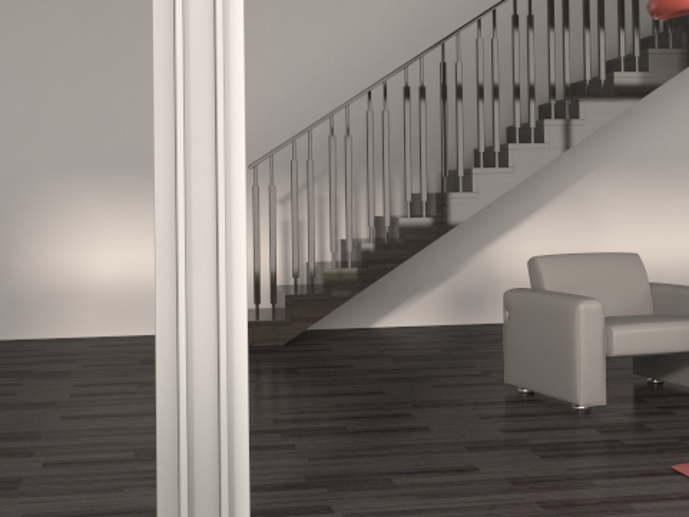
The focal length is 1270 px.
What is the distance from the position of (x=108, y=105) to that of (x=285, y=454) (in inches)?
204

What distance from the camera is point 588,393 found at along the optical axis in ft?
19.8

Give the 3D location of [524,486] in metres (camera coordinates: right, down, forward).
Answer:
(0.65, 0.81, 4.58)

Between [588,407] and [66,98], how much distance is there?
523 centimetres

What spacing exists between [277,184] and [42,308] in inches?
79.4

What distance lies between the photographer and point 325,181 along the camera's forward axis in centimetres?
1004

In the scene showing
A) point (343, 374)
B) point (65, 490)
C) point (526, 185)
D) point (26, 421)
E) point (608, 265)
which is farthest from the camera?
point (526, 185)

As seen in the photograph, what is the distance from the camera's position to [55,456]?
17.4 ft

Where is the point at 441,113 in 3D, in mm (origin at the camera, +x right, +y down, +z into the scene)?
(707, -1050, 9147)

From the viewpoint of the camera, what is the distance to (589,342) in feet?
19.8

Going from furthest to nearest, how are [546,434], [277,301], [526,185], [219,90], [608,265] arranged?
[526,185], [277,301], [608,265], [546,434], [219,90]

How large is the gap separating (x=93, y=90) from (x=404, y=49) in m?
2.46

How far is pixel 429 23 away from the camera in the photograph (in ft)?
33.1

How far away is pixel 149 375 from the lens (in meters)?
7.61

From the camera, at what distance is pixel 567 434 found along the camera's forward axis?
5.53 metres

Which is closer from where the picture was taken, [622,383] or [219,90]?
[219,90]

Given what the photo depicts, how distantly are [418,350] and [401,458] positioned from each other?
3.53 m

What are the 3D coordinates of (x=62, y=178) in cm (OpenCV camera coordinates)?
(-215, -61, 972)

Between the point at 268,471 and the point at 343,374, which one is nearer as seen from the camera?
the point at 268,471

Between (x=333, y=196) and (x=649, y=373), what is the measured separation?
9.70 feet

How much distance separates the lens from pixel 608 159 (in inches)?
409

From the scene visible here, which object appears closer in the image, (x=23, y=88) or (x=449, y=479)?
(x=449, y=479)

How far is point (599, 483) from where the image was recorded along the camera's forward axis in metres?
4.60
